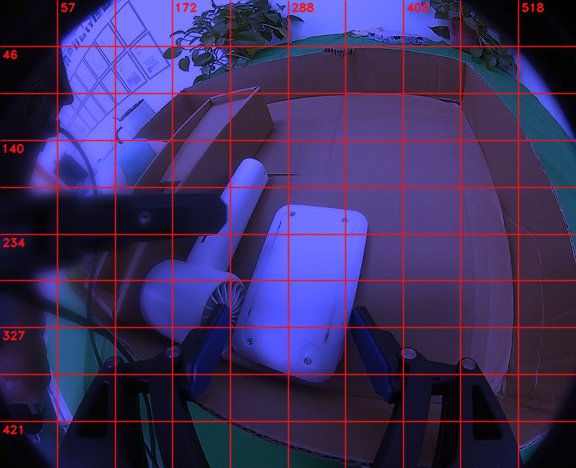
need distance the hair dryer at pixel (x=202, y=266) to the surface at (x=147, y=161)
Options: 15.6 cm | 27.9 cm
15.6 cm
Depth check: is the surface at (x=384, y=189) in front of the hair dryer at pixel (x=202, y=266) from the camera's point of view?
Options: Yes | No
No
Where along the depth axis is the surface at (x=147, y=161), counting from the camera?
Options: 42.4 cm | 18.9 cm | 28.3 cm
18.9 cm
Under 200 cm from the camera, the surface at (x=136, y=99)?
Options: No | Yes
Yes
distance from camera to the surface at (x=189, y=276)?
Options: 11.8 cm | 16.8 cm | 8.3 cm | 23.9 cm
11.8 cm
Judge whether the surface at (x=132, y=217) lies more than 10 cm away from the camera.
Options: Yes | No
No
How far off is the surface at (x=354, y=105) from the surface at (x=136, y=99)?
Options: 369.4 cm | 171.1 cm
171.1 cm
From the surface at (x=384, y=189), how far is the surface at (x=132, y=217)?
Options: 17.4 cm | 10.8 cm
17.4 cm
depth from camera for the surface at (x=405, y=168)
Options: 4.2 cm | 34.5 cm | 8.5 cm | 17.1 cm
17.1 cm
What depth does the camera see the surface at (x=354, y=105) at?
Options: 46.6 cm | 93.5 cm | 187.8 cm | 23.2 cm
23.2 cm
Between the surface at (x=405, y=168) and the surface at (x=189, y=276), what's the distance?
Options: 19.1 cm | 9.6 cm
19.1 cm
